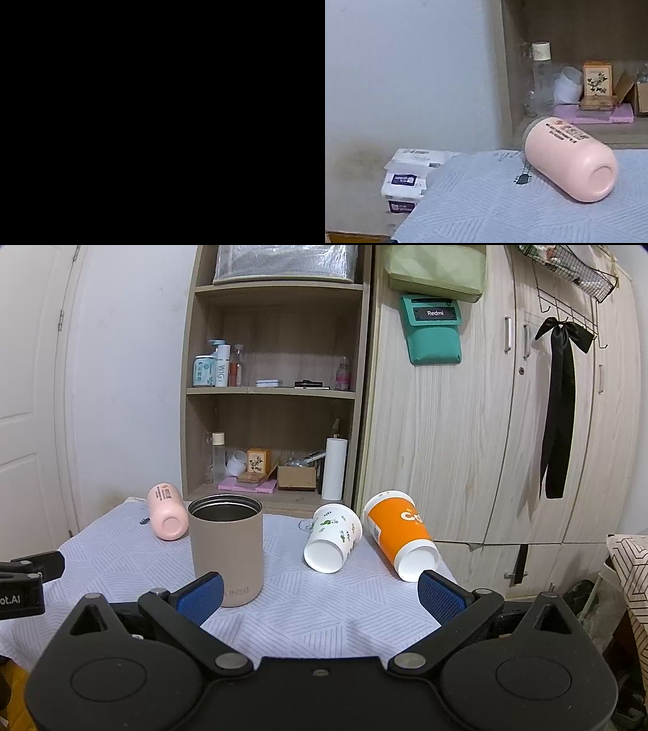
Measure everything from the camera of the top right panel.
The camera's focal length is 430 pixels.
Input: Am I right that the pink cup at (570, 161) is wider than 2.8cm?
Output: yes
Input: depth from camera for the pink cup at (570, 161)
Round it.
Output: Its depth is about 40cm.
